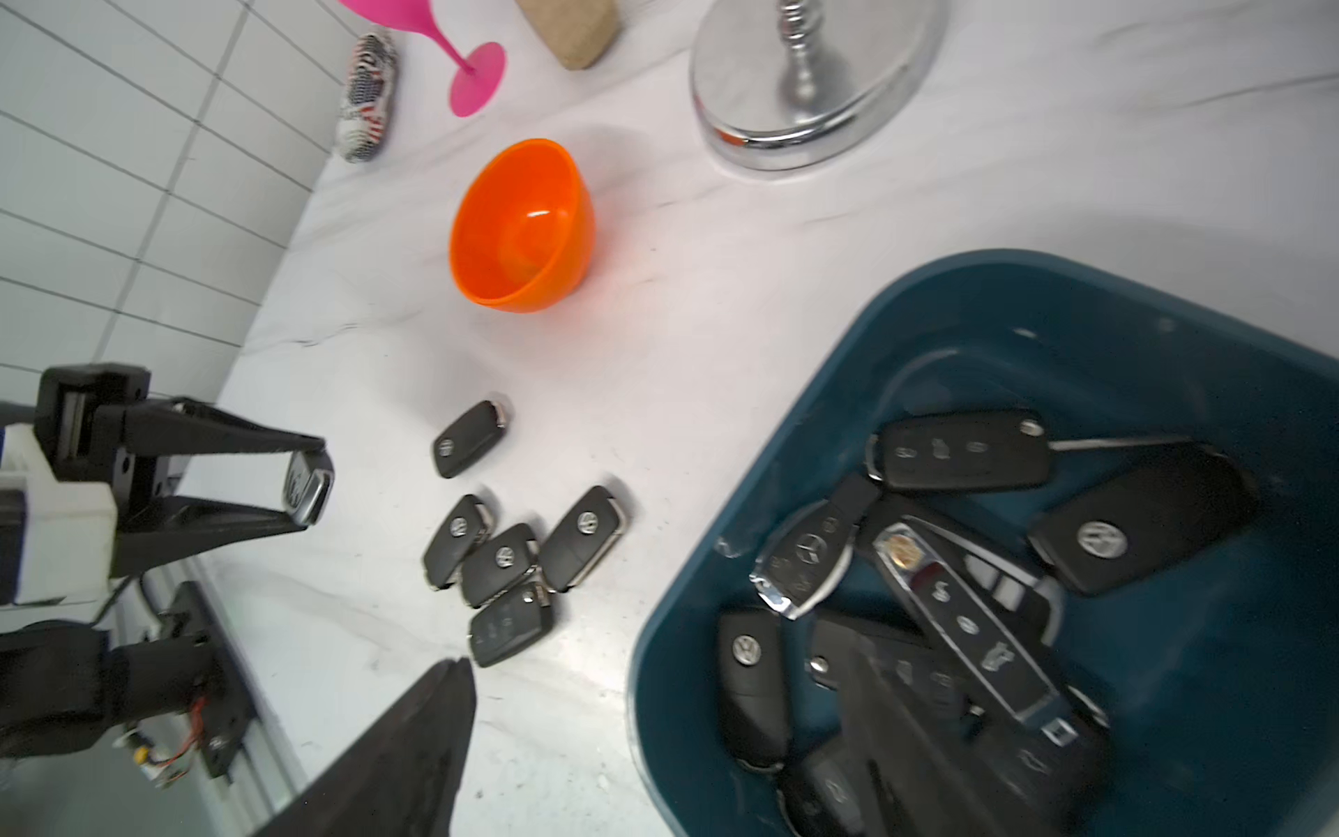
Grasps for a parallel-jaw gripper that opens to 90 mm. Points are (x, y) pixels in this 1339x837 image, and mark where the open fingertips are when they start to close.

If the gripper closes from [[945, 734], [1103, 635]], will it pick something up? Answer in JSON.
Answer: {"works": true}

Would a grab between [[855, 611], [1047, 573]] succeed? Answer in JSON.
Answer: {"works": true}

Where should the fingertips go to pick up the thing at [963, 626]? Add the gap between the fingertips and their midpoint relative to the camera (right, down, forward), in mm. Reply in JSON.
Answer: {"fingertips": [[911, 664], [1029, 583]], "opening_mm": 54, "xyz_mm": [129, 78, 189]}

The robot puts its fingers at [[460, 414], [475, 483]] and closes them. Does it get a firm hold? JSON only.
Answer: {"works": true}

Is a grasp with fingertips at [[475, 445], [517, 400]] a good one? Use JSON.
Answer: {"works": false, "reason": "finger_hits_object"}

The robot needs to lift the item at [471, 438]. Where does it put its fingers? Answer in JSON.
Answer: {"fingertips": [[448, 414], [510, 462]]}

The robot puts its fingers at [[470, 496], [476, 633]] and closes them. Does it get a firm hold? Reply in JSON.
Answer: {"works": false, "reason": "finger_hits_object"}

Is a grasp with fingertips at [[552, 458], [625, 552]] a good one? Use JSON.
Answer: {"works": false, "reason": "off_balance"}

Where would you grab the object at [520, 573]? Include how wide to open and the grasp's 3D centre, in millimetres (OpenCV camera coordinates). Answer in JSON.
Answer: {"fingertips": [[468, 612], [543, 517]], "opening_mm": 86, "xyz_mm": [-101, 95, 324]}

